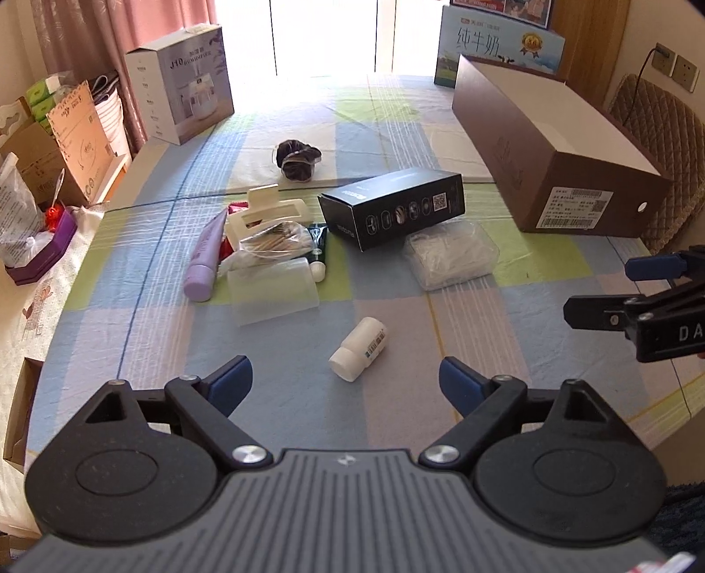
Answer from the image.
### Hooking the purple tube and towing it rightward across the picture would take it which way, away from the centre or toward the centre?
toward the centre

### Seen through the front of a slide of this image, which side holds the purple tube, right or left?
left

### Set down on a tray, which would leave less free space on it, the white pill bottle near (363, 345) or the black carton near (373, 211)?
the black carton

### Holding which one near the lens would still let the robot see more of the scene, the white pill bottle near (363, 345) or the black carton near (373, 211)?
the white pill bottle

